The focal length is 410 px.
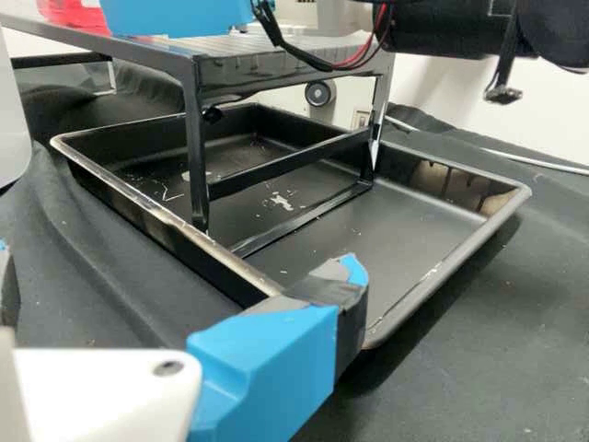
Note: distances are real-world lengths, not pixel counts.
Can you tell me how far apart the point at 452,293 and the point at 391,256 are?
5.3 cm

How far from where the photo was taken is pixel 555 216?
40.0 cm

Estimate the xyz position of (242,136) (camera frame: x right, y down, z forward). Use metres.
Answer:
(-0.066, -0.114, 0.546)

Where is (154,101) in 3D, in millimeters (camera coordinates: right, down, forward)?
(-221, -194, 665)

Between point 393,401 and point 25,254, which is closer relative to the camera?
point 393,401

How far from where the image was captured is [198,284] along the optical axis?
28.4cm

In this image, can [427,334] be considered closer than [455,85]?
Yes

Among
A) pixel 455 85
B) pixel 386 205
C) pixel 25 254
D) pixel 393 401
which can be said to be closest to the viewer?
pixel 393 401

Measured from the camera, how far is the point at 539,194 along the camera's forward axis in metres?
0.44

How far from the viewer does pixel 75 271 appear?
11.26 inches

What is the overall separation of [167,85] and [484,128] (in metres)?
0.50

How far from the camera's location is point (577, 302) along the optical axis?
0.965ft

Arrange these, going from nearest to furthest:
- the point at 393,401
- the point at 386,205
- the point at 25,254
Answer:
the point at 393,401 → the point at 25,254 → the point at 386,205

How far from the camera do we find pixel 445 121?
0.66 metres

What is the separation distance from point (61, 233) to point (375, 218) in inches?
10.09

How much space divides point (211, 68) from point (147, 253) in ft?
0.49

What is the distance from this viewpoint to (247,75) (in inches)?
9.81

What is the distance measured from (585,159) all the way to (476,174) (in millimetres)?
276

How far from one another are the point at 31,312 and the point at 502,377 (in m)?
0.28

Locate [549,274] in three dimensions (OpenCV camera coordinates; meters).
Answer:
(0.197, 0.040, 0.320)

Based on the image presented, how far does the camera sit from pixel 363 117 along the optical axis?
1.784 ft

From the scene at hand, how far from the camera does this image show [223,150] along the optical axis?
506 millimetres

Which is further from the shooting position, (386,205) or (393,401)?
(386,205)
